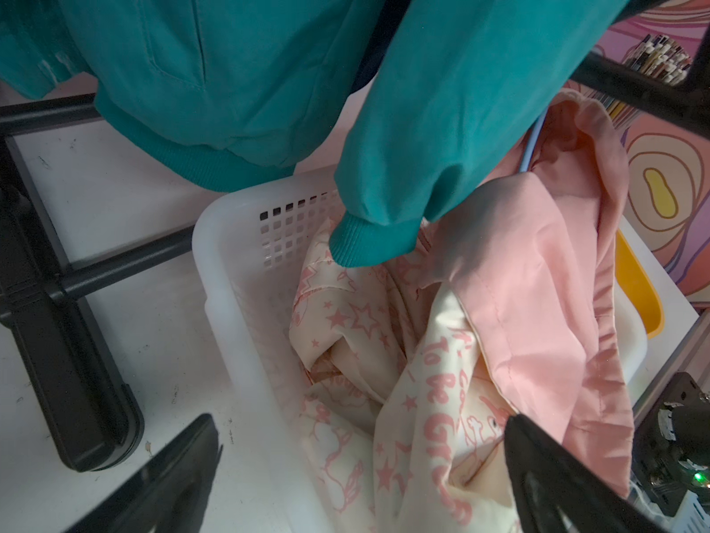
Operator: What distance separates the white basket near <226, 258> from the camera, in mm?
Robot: 201 millimeters, roughly.
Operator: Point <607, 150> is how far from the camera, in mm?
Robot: Roughly 220 millimeters.
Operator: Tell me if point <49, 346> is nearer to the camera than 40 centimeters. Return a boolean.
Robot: true
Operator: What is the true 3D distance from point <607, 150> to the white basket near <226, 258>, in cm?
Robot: The distance is about 28.7 centimeters.
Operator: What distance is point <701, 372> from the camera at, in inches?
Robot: It's 18.0 inches away.
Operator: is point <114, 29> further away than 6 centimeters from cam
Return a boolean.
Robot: true
